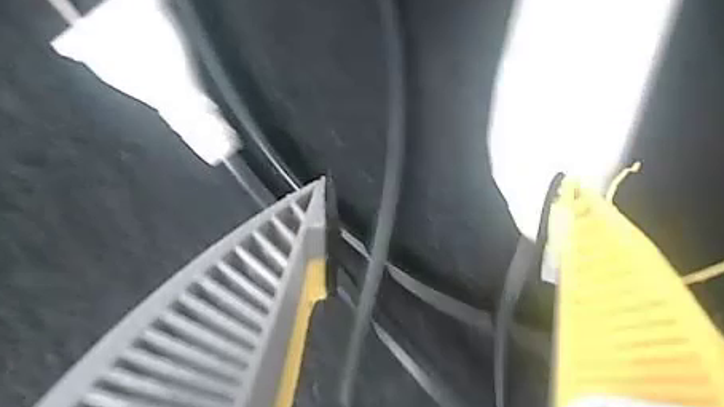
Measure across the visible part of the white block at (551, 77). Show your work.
Physical span ≈ 3.1 cm
Endpoints: (497, 64), (644, 101)
Span in pixels = sqrt((644 - 497)^2 + (101 - 64)^2) = 152 px
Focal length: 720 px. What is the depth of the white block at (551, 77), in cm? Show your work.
Depth = focal length * physical span / span in pixels = 720 * 3.1 / 152 = 14.7 cm
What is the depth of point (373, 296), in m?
0.17
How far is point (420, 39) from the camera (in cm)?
15.3
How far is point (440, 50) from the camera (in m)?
0.15
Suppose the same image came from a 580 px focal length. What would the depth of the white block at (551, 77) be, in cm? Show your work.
Depth = focal length * physical span / span in pixels = 580 * 3.1 / 152 = 11.8 cm
